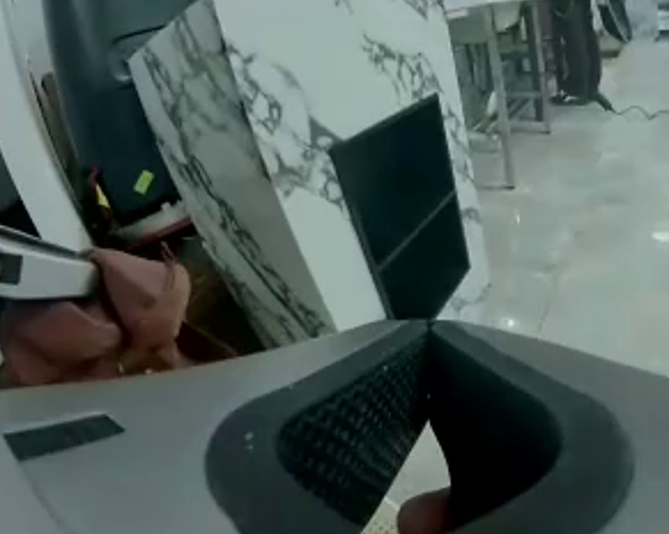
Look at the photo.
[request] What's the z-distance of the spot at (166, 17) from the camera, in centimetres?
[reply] 83.1 centimetres from the camera.
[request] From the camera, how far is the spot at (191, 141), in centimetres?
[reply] 51.9 centimetres from the camera.
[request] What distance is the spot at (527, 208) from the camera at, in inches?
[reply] About 43.9 inches from the camera.
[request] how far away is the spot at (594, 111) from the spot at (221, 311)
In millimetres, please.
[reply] Somewhere around 2154 millimetres.
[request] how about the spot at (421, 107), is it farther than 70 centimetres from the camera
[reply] No
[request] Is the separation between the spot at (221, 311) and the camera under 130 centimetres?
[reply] Yes
